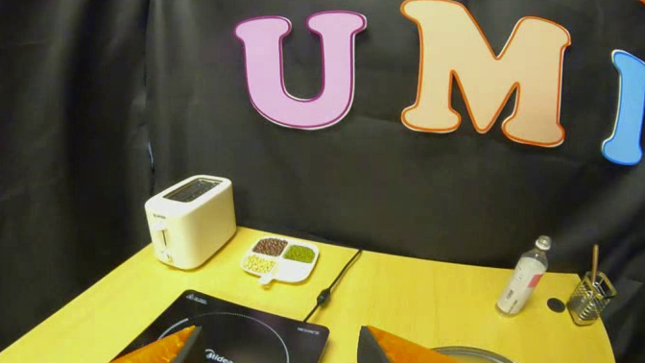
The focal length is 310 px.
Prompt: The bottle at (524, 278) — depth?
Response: 444 mm

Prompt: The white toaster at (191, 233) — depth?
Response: 560 mm

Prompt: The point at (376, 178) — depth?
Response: 650 mm

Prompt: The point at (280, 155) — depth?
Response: 703 mm

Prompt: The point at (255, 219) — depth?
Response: 793 mm

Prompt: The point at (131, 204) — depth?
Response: 777 mm

